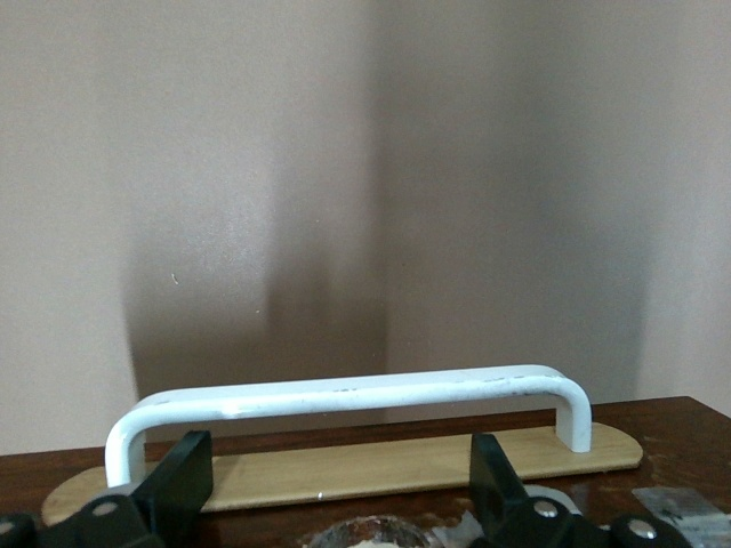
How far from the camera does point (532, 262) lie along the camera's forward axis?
306 millimetres

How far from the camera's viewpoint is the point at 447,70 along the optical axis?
27.4 centimetres

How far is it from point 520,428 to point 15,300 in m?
0.306

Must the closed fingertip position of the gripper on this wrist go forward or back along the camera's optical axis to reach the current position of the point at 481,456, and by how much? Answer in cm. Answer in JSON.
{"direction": "back", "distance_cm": 3.1}

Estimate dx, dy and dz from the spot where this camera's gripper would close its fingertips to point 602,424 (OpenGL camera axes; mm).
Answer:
(115, -3, -32)

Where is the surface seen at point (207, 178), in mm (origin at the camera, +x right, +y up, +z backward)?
(-100, 62, -273)

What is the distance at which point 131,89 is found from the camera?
0.846ft

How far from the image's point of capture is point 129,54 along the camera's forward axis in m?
0.254

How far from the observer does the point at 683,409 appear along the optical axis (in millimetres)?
224

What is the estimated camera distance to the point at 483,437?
5.61 inches

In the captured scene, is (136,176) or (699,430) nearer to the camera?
(699,430)

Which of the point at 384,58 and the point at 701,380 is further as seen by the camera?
the point at 701,380

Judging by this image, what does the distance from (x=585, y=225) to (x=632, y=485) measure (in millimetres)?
185

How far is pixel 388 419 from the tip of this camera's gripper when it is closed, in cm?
15.9

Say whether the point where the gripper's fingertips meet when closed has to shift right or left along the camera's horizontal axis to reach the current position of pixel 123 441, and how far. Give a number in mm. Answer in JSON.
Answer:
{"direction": "left", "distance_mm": 71}

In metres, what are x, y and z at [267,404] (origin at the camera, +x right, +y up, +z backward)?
(-0.035, -0.044, -0.154)

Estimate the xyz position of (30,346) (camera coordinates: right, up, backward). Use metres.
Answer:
(-0.217, -0.043, -0.281)

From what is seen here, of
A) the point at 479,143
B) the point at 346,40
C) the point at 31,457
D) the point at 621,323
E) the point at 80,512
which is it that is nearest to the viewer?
the point at 80,512

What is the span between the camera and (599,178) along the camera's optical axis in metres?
0.298

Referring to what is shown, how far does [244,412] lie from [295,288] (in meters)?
0.145

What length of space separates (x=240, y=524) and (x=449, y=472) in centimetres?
7.6

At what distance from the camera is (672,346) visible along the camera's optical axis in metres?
0.330

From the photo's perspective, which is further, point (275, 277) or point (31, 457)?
point (275, 277)

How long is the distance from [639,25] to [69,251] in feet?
1.269

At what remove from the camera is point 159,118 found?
0.263 m

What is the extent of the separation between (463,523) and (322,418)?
0.573 feet

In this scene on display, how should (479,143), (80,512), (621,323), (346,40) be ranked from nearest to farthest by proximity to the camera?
(80,512) < (346,40) < (479,143) < (621,323)
